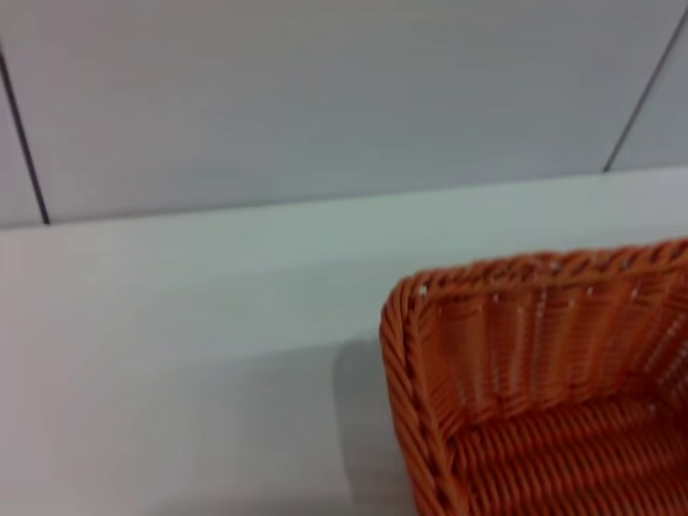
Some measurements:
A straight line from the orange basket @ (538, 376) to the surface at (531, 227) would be 15.2 centimeters long.
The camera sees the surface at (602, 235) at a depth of 51.0 centimeters.
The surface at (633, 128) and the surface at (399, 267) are 23.1 centimeters apart.
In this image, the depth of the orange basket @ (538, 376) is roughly 39.5 centimeters.
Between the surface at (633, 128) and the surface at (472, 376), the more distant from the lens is the surface at (633, 128).
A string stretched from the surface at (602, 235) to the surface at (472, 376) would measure 19.8 centimeters.
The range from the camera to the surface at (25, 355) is 39.4 centimeters.
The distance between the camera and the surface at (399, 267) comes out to 47.0 centimeters.
